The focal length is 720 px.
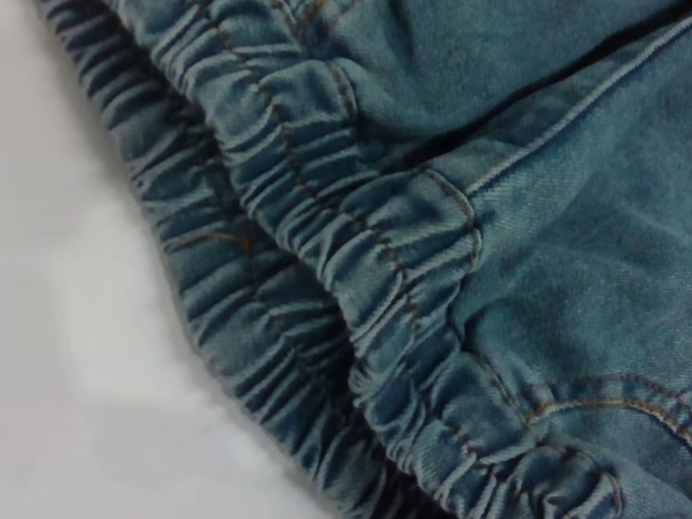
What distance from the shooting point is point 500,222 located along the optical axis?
204mm

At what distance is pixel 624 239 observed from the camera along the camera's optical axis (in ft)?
0.794

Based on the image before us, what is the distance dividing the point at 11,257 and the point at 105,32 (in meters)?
0.060

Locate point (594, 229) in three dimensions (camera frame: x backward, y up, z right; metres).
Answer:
(-0.239, 0.010, 0.082)

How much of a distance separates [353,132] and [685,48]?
0.456 ft

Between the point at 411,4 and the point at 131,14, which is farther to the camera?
the point at 411,4

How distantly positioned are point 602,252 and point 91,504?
16.9 centimetres

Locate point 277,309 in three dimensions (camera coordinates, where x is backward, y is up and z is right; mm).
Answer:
(-187, -13, -18)

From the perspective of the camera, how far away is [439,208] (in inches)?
7.61

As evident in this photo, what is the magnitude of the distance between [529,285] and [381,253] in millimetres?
65

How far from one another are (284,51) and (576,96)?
0.099 m

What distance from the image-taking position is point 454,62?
0.224m

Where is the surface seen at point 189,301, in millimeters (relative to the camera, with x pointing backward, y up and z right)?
(-179, -10, -39)

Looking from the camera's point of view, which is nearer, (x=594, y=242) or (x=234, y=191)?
(x=234, y=191)

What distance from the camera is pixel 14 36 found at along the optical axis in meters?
0.177

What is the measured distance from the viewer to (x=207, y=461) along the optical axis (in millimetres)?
178

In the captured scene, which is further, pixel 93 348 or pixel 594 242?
pixel 594 242

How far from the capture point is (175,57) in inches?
6.99

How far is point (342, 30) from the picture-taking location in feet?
0.685

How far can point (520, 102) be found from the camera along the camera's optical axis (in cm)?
23.3

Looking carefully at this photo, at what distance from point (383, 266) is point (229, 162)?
0.047 m
